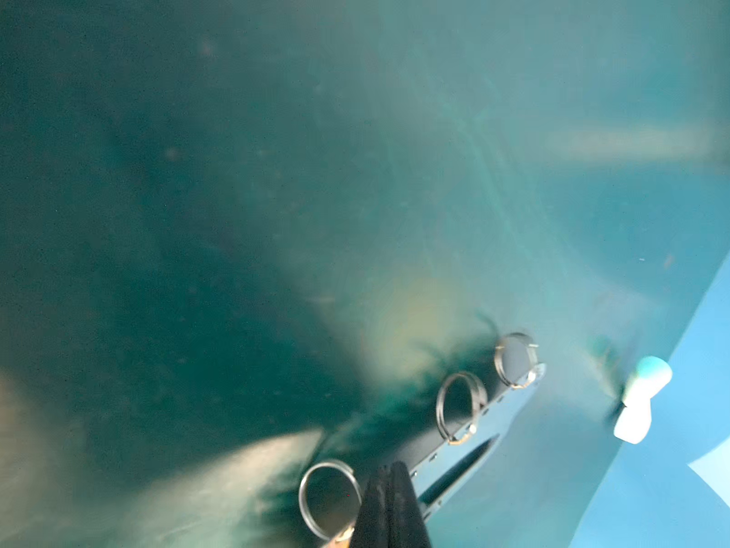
What is the distance between the camera and point [681, 129], in meters? Number only. -> 0.176
Estimate depth: point [549, 483]. (Unit: meters) Number only. -> 0.270
Looking at this photo, would you say point [708, 85] is nearer to the camera than point [307, 112]? -> No.
Is point [688, 383] or point [107, 490] the nearer one? -> point [107, 490]
What's the as-the-crow-flies distance from point [688, 383] to point [307, 112], in meters? Number only. -> 0.652
How far from the camera would you say point [207, 267] is, in meters? Number only. -> 0.066
